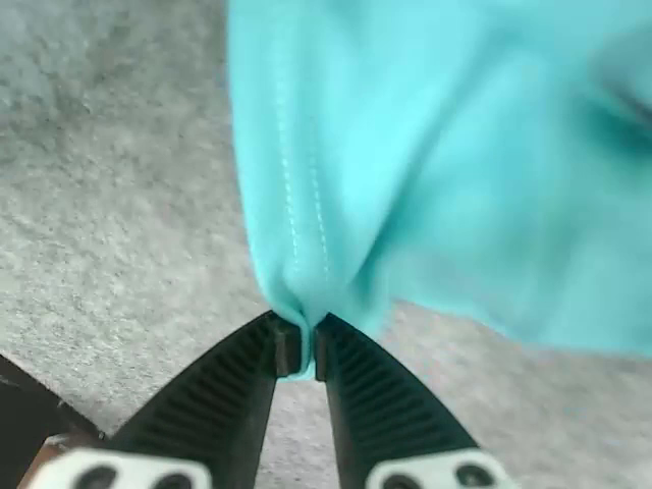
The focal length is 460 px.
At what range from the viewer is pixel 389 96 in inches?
4.04

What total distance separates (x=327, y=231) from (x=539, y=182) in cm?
5.5

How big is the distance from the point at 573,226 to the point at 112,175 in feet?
0.415

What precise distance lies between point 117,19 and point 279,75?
3.7 cm

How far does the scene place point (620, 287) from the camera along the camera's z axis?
0.131 metres

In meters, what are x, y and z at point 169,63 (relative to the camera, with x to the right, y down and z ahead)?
(-0.038, -0.042, 0.106)

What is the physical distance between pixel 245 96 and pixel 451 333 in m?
0.105

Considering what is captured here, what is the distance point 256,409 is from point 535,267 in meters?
0.084

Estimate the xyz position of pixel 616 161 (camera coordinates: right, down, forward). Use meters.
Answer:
(0.066, -0.020, 0.109)

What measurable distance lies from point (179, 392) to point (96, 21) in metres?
0.082

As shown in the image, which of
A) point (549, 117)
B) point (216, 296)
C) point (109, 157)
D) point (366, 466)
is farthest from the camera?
point (216, 296)

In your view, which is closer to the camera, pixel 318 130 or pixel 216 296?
pixel 318 130

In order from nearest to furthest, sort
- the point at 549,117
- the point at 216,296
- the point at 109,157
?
the point at 549,117
the point at 109,157
the point at 216,296

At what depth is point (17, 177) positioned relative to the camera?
0.134 meters

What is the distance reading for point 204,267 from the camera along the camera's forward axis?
0.151 metres

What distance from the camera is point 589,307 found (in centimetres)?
13.6

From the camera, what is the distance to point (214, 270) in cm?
15.2

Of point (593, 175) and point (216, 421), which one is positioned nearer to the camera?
point (216, 421)

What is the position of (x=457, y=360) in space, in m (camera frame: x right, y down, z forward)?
(0.045, 0.043, 0.170)

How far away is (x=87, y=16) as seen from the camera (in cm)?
10.0

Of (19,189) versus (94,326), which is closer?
(19,189)

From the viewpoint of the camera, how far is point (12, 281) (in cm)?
16.7

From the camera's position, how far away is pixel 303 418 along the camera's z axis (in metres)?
0.207
